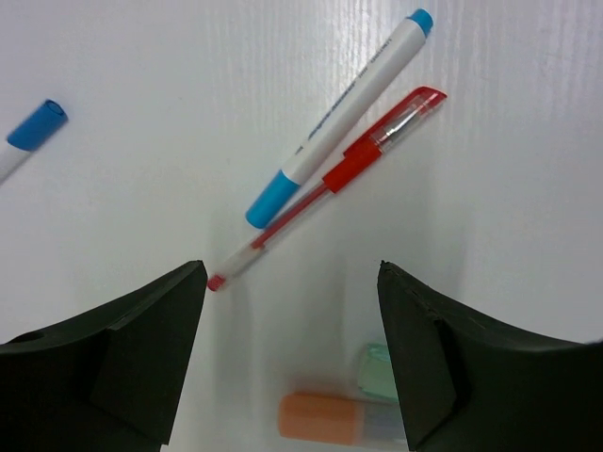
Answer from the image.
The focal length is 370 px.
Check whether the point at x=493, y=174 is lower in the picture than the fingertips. no
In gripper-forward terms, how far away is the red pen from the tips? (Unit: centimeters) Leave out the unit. 6.5
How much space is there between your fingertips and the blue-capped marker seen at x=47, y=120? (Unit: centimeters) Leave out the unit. 15.4
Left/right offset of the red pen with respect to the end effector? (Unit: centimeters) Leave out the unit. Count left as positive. -5.4
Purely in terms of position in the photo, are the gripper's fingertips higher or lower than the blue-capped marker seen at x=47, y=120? lower
